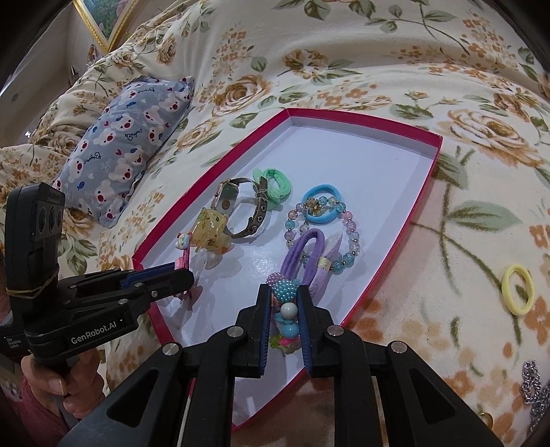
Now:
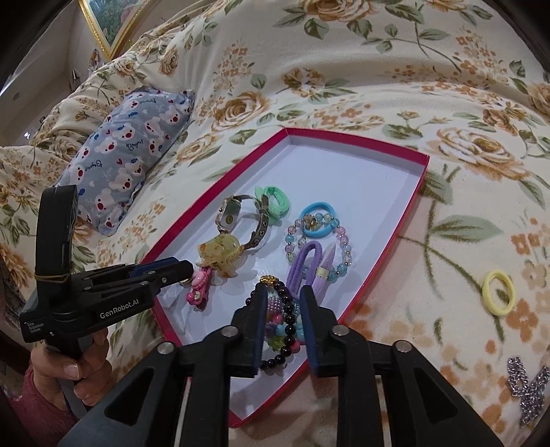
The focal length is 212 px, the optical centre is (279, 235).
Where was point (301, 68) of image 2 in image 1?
[303, 50]
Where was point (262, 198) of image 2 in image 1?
[260, 180]
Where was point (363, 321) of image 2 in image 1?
[372, 319]
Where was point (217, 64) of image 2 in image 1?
[215, 49]
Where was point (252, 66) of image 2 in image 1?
[252, 50]
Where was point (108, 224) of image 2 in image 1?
[109, 215]
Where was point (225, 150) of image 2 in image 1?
[225, 135]
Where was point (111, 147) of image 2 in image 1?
[109, 138]
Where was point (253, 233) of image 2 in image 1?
[250, 219]
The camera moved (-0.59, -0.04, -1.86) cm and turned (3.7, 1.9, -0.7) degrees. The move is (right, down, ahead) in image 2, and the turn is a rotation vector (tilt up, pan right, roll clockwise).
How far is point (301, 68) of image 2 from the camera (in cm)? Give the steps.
Same point in image 1: (303, 50)
Lens distortion: too large to triangulate
Depth ≈ 38.5 cm
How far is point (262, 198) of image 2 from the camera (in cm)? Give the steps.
Same point in image 1: (260, 180)
Lens distortion: small
Without the rotation = (260, 180) rotated by (-3.7, -1.9, 0.7) degrees = (254, 194)
Parallax in x = 254 - 262 = -8 px, too small to triangulate
Depth ≈ 21.2 cm
